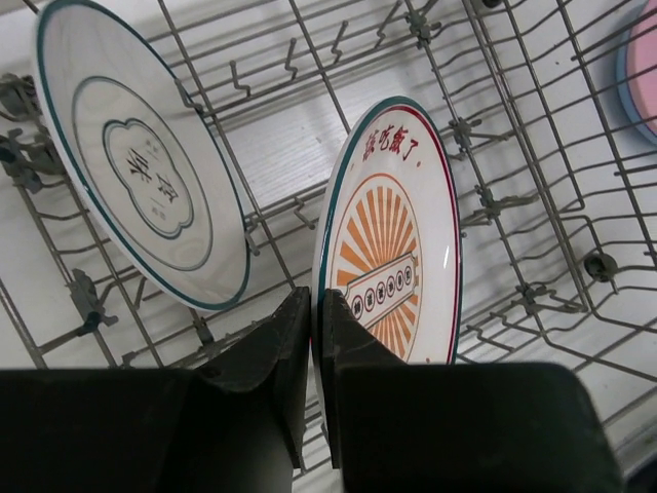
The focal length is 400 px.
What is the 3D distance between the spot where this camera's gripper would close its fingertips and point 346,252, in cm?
4.0

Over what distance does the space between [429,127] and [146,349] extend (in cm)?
31.2

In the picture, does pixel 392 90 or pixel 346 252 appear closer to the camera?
pixel 346 252

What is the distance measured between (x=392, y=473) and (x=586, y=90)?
569 millimetres

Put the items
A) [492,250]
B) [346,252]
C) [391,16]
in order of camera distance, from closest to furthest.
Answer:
1. [346,252]
2. [391,16]
3. [492,250]

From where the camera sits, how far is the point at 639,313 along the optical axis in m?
0.495

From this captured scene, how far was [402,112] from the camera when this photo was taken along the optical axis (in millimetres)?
202

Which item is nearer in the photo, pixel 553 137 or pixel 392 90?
pixel 392 90

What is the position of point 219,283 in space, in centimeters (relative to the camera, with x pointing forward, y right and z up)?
(27.5, -7.7, -2.2)

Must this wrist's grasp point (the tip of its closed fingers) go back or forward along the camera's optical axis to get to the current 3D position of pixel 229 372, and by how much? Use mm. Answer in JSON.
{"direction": "back", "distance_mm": 76}

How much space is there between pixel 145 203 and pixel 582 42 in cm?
51.2

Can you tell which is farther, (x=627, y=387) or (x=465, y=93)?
(x=627, y=387)

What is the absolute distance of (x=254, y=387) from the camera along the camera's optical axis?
57 mm

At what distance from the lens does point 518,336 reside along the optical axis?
459 mm

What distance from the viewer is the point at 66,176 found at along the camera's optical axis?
344 millimetres

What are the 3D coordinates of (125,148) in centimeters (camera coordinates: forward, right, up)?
(24.2, -12.5, 6.3)

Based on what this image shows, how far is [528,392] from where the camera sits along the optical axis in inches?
1.28

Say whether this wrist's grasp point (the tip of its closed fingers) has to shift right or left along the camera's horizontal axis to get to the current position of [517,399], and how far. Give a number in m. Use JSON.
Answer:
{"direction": "right", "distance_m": 0.021}

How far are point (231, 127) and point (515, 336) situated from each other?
1.256 ft

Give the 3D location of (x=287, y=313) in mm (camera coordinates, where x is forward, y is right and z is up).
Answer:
(113, -12, -17)

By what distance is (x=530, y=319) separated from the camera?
18.20 inches

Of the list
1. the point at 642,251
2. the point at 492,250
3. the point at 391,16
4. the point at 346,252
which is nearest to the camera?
the point at 346,252

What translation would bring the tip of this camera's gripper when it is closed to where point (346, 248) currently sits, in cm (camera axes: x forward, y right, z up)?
(3.4, 1.3, 1.8)

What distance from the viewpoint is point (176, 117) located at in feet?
1.032

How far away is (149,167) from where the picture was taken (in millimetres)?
260

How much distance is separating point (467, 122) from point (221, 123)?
258 millimetres

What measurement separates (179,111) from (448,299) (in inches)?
9.86
